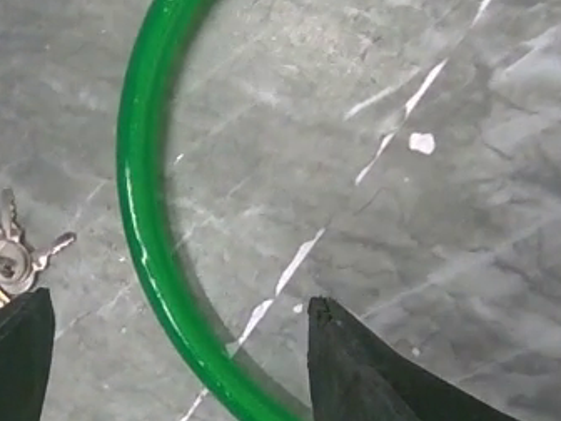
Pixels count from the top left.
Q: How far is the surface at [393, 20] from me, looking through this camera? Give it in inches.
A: 8.2 in
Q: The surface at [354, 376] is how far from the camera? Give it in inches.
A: 3.9 in
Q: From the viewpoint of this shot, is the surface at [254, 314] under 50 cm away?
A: yes
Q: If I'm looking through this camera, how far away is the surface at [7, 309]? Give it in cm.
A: 12.6 cm
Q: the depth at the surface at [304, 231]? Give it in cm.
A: 22.0 cm
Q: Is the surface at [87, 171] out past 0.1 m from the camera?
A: yes
